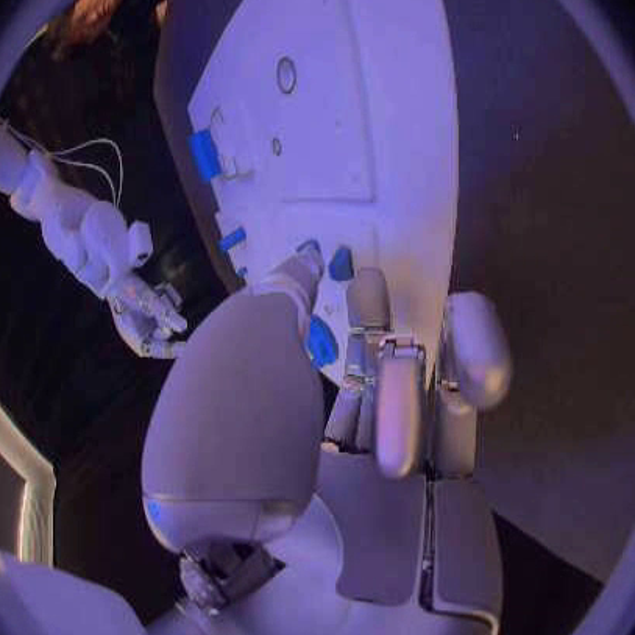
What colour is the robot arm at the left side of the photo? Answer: It looks white, with a purplish tint from the lighting.
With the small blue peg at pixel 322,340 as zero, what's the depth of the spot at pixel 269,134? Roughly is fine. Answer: -4 inches
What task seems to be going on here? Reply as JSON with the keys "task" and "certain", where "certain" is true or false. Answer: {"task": "a robot hand reaching towards small objects on a pale board or table", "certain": false}
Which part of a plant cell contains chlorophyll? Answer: The chloroplasts
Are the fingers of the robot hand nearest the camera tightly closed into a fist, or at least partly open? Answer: The hand is at least partly open, with its fingers spread rather than clenched in a fist.
